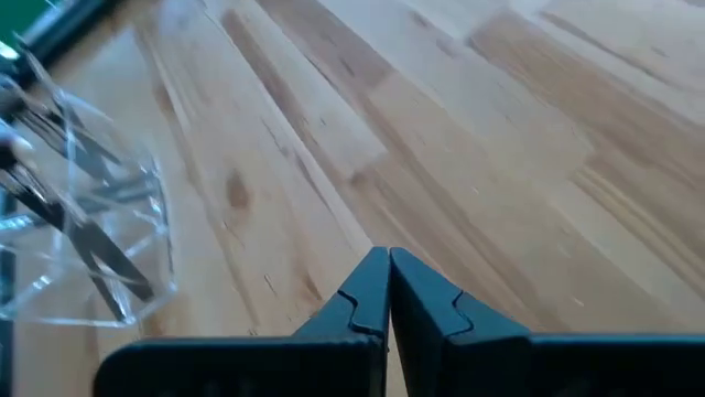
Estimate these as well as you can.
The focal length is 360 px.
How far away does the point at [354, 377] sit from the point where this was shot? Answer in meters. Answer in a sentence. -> Relative to the camera, the point at [354, 377] sits at a depth of 0.035 m.
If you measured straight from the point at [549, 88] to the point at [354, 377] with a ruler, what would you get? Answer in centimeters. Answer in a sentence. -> Measured point to point, the point at [549, 88] and the point at [354, 377] are 22.7 cm apart.
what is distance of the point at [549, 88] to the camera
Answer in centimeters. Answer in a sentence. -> From the lens, the point at [549, 88] is about 21.2 cm away.
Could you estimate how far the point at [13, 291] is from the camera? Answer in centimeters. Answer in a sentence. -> Along the camera's viewing axis, the point at [13, 291] is 34.4 cm out.
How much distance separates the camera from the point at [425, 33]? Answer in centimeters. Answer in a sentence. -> The point at [425, 33] sits 26.5 cm from the camera.
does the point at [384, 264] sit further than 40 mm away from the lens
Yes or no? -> Yes.
